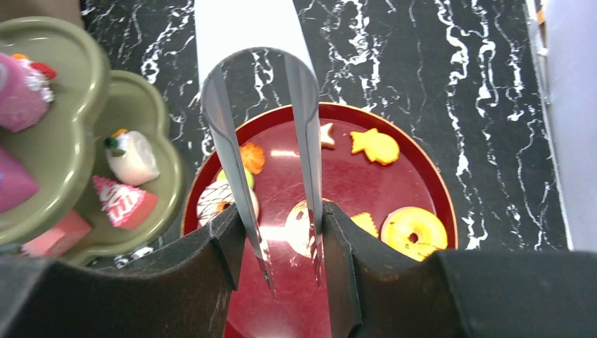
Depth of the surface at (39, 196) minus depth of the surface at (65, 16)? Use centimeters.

-15.9

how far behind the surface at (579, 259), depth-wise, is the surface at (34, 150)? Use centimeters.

22.2

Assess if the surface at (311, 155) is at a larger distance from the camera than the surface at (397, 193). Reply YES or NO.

NO.

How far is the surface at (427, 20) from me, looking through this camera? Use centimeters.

44.3

